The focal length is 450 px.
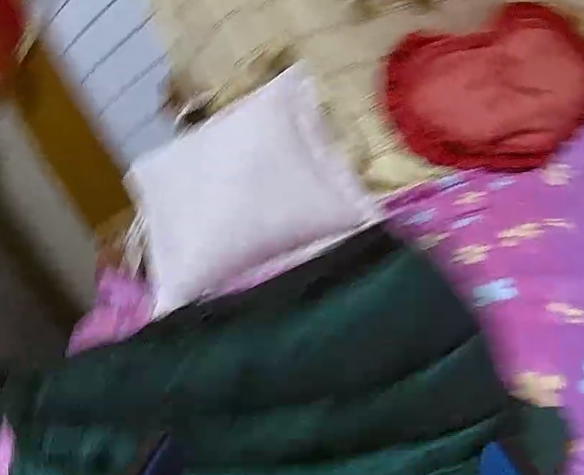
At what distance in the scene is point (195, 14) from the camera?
82.0 centimetres

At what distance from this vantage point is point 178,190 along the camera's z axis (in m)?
0.791

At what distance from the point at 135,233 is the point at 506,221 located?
80.1 cm

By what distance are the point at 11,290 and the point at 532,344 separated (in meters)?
1.524

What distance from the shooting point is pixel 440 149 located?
760 mm

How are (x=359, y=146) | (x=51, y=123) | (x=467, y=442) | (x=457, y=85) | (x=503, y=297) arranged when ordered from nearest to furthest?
(x=467, y=442), (x=503, y=297), (x=457, y=85), (x=359, y=146), (x=51, y=123)

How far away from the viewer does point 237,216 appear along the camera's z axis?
0.712m

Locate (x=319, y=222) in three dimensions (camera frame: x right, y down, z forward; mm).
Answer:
(41, -23, 685)

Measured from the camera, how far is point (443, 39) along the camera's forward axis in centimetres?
76.3

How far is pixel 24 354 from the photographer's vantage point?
4.202 ft

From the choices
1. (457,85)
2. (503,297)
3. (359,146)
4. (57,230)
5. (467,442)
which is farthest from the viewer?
(57,230)

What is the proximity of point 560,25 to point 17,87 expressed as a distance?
4.927ft

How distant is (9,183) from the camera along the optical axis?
148.2cm

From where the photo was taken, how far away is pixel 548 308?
330 millimetres

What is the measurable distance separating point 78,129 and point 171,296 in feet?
2.697

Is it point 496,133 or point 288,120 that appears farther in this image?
point 288,120

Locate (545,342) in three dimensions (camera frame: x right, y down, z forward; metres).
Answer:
(0.198, 0.076, 0.300)

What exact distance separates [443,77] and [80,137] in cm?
105.6

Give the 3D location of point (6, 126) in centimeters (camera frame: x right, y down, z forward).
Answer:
(-102.9, -44.8, 133.9)

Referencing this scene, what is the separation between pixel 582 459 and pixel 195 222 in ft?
2.161

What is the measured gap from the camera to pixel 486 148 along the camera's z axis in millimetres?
696

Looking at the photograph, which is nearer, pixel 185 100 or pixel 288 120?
pixel 288 120
